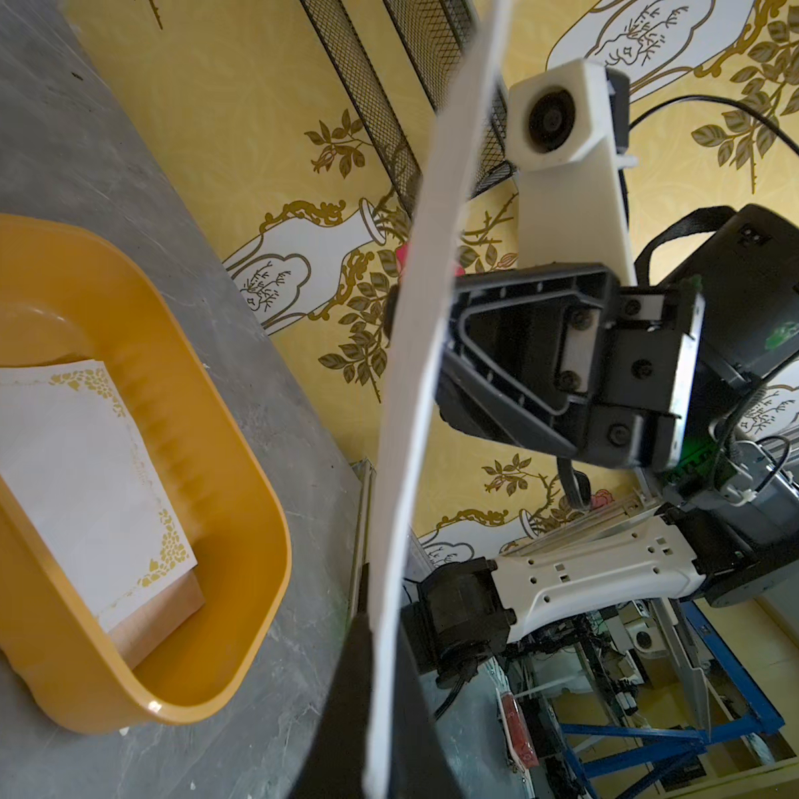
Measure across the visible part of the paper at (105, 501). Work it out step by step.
Actual size ~ 14.4 cm
Endpoints: (18, 368), (163, 589)
Size in the image = sqrt((163 - 18)**2 + (589 - 368)**2) = 264 px
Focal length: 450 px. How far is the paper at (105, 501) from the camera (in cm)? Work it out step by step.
Distance from the camera = focal length * actual size / size in the image = 450 * 14.4 / 264 = 24.5 cm
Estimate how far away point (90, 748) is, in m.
0.21
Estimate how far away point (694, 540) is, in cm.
40.8
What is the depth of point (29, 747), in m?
0.19
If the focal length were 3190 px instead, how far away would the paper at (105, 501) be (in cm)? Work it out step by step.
Distance from the camera = focal length * actual size / size in the image = 3190 * 14.4 / 264 = 174.0 cm
